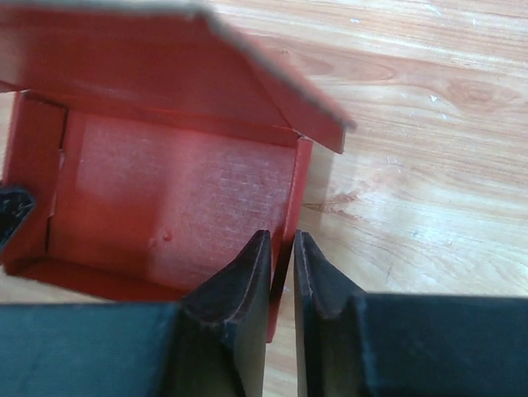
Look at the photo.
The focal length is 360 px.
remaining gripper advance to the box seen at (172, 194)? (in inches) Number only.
1
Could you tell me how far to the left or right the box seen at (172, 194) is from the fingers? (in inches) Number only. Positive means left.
2
